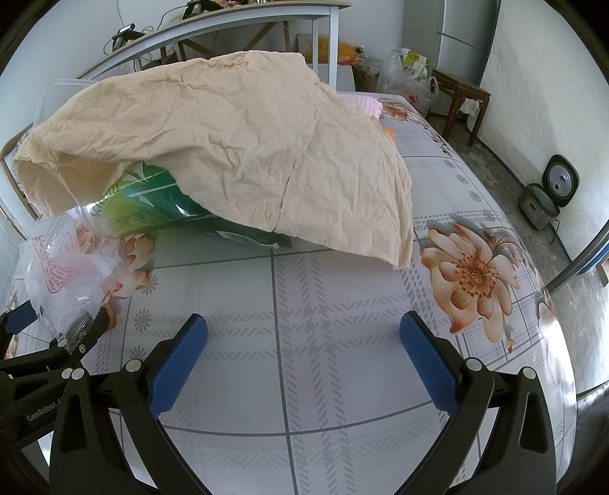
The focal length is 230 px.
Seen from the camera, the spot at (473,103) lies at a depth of 98.0cm.
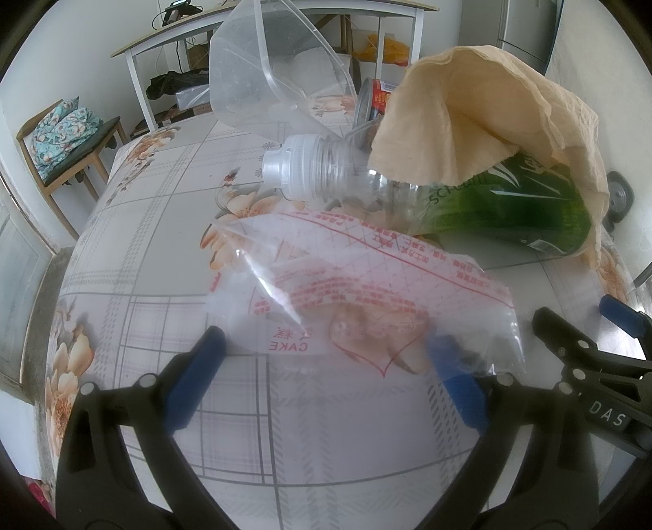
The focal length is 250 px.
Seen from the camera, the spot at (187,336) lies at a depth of 12.0cm.
